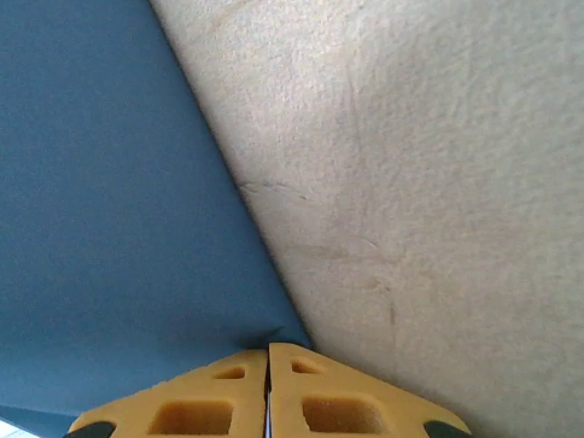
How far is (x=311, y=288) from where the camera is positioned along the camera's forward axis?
0.296 feet

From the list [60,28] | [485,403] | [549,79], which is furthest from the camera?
[60,28]

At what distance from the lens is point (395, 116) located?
0.062 meters

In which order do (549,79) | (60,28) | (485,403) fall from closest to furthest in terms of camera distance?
(549,79) → (485,403) → (60,28)

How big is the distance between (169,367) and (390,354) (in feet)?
0.132

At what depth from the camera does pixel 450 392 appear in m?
0.071

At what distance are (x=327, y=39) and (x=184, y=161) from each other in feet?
0.126

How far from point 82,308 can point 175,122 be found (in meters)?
0.039

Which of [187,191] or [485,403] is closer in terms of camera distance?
[485,403]

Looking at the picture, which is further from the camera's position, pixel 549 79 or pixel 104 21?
pixel 104 21

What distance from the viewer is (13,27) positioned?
8.2 cm

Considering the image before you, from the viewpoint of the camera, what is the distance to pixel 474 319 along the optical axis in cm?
6.3

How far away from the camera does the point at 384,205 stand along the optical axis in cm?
6.9

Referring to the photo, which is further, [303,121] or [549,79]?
[303,121]

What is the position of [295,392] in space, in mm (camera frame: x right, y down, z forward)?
(0, 26, 73)

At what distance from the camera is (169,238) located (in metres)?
0.086

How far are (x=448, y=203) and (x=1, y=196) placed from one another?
66 millimetres

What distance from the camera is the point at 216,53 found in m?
0.089

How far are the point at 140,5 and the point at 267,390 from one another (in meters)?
0.081

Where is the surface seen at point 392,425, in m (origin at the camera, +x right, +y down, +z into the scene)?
(0.013, 0.028, 0.065)

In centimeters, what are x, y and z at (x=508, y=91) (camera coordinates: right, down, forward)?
(2.2, -1.3, 4.9)

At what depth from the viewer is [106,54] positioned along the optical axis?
8.9cm

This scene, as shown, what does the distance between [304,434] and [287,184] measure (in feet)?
0.134
